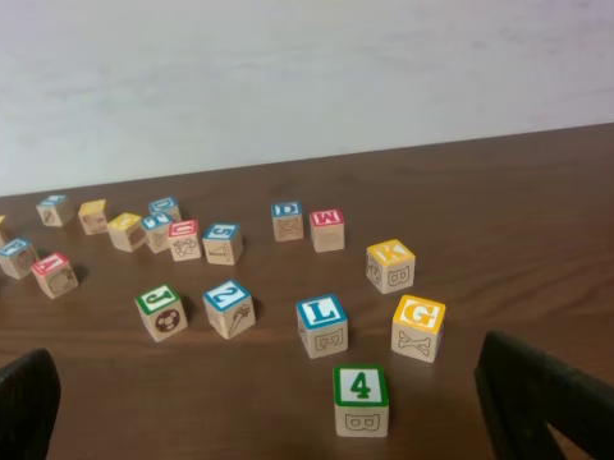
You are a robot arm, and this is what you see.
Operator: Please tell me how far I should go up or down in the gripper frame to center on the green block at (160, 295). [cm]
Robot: 12.2 centimeters down
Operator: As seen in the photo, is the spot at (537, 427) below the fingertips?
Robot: yes
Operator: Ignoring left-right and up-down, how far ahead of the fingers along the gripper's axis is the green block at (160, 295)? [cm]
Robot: about 21.6 centimeters
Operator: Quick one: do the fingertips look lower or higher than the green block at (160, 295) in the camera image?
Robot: lower
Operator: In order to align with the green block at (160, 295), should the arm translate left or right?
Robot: left
